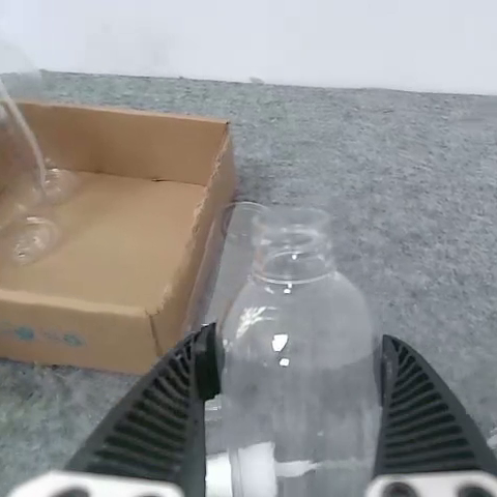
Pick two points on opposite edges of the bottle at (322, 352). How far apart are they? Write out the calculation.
Physical size ~ 4.0 cm
Endpoints: (225, 352), (378, 352)
Apparent size = 378 - 225 = 153 px
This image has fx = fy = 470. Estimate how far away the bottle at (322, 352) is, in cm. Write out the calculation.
Depth = focal length * physical size / apparent size = 470 * 4.0 / 153 = 12.3 cm
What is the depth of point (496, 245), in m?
0.317
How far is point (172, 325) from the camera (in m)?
0.212
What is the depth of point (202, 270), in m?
0.250
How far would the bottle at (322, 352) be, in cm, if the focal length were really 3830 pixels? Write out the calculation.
Depth = focal length * physical size / apparent size = 3830 * 4.0 / 153 = 100.1 cm
